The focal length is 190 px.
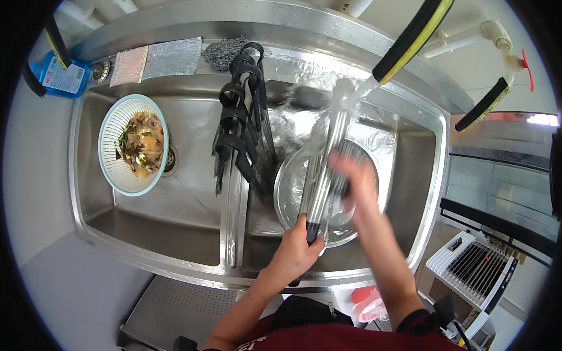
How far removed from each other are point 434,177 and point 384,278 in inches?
14.44

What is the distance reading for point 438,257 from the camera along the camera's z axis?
889mm

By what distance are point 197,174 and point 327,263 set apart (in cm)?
47.7

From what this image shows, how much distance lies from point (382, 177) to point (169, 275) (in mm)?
731

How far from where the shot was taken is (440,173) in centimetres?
39.9

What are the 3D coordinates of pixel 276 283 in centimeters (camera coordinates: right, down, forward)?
(-0.8, 16.0, 24.0)

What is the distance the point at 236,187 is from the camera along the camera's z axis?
0.343m

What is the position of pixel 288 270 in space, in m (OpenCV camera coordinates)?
(0.010, 0.138, 0.242)

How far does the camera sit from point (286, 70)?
0.320 metres

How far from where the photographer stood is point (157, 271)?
0.348m

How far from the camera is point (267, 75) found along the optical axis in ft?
1.035

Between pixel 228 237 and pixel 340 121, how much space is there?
0.302 m

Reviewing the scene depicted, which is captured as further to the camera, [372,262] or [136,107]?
[136,107]

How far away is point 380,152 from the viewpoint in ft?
1.903

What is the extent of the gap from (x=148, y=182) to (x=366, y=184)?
58.8 cm

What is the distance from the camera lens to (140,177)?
48.2 centimetres

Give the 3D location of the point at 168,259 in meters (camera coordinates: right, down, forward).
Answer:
(-0.271, 0.202, 0.348)

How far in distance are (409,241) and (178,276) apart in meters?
0.667

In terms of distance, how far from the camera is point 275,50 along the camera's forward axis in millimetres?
309
